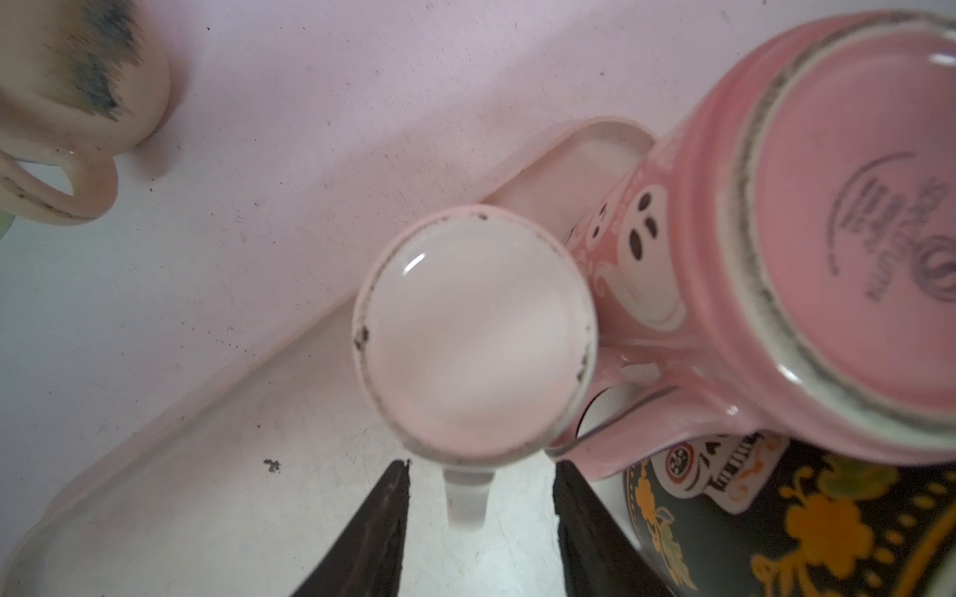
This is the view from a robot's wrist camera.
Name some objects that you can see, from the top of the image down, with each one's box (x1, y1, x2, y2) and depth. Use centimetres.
pink mug: [547, 11, 956, 479]; 6.1 cm
white tray: [0, 118, 654, 597]; 16.6 cm
white mug: [353, 204, 598, 528]; 7.4 cm
black floral mug: [624, 432, 956, 597]; 9.2 cm

